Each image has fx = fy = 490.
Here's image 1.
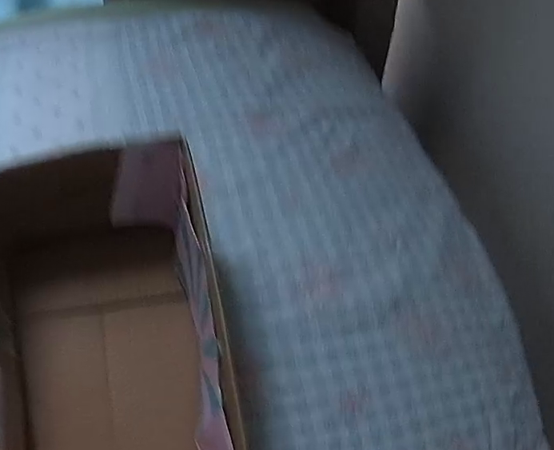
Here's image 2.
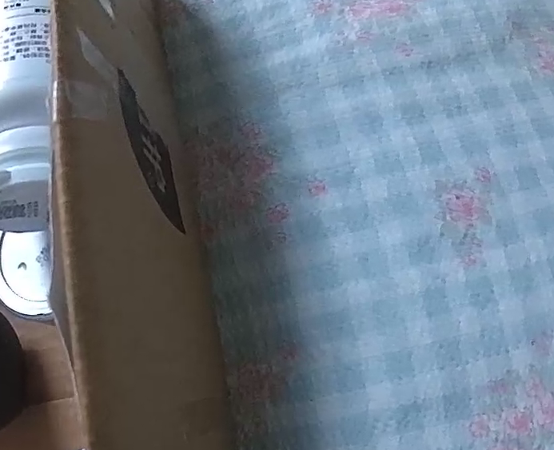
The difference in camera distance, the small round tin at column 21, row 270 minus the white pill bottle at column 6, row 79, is 44 mm.
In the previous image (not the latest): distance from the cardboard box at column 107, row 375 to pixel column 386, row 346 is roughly 202 mm
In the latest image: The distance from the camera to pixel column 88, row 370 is 86 mm.
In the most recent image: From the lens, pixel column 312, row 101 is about 276 mm away.
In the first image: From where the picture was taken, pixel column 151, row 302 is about 345 mm away.
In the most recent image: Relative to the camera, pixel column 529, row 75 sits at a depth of 265 mm.
